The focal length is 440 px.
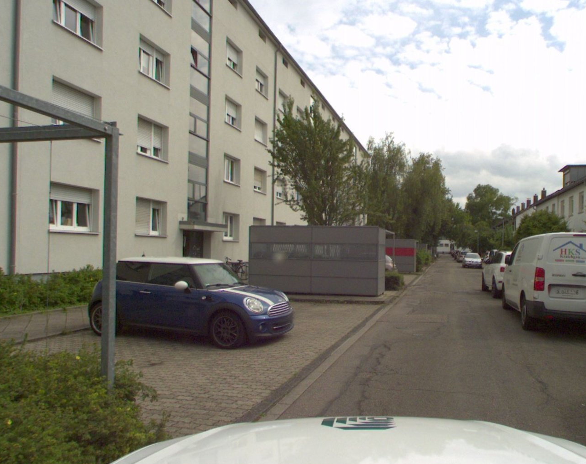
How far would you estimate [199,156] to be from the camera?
19997 millimetres

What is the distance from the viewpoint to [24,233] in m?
12.3

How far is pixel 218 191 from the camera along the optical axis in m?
21.4

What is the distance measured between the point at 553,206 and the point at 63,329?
37.1m

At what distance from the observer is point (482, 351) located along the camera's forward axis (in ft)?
20.5

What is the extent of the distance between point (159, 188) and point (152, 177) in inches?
20.9

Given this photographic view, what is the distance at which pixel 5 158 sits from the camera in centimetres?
1183

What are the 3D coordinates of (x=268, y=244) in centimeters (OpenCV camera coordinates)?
(-73, 43, 1540)

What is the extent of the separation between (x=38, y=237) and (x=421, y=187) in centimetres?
3509

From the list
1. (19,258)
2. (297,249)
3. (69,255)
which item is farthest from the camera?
(297,249)

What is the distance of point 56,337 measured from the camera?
26.4 ft

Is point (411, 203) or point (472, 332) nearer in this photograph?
point (472, 332)

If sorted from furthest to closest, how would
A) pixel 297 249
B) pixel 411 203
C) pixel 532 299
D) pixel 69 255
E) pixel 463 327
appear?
1. pixel 411 203
2. pixel 297 249
3. pixel 69 255
4. pixel 463 327
5. pixel 532 299

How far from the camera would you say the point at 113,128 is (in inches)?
125

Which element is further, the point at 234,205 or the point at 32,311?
the point at 234,205

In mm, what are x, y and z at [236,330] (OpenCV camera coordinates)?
(-860, 1571, 7269)

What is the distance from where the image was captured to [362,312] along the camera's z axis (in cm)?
1105

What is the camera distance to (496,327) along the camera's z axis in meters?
8.20

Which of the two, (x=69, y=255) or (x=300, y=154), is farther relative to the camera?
(x=300, y=154)

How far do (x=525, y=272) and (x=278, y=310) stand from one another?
15.8 ft

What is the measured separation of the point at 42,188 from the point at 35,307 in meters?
3.50

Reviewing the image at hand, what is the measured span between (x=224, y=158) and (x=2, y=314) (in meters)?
14.1

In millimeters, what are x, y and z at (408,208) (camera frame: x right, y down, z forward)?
(11711, -2241, 42890)
